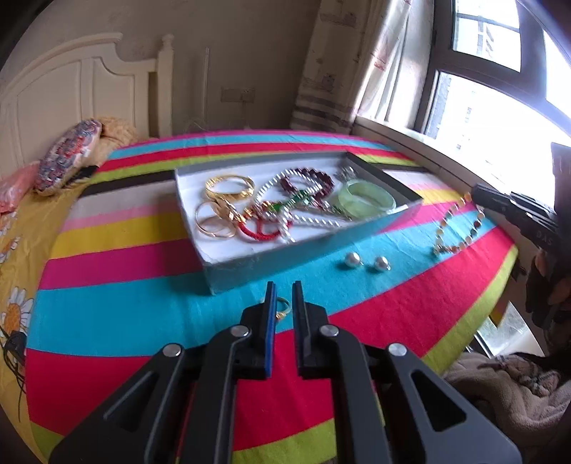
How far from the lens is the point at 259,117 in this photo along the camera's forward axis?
1100 millimetres

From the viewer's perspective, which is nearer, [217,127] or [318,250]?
[318,250]

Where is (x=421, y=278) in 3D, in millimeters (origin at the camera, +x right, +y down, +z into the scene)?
(140, 44, 192)

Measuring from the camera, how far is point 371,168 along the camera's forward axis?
1.097ft

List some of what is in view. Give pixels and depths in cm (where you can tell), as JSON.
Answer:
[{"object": "striped cloth", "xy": [143, 314], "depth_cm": 12.8}, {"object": "green jade bangle", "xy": [368, 198]}, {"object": "bead bracelet", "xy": [457, 228]}, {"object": "small gold ring", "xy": [284, 309]}, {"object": "grey box", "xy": [250, 262], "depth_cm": 14.9}]

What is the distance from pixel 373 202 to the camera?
0.290 m

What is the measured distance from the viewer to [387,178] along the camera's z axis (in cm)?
31.3

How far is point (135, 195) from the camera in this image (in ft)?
0.793

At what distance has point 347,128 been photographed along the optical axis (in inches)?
30.14

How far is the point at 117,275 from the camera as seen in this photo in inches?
5.78

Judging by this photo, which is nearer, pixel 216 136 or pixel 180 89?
pixel 216 136

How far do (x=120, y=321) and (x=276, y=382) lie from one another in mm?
118

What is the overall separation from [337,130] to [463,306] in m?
0.803

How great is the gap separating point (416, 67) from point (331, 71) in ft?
1.416

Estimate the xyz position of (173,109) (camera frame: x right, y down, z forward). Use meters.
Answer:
(-0.558, -0.631, 0.874)

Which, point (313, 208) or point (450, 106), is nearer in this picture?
point (313, 208)

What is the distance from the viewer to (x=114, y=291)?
0.444 ft

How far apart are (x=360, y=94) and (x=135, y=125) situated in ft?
3.434
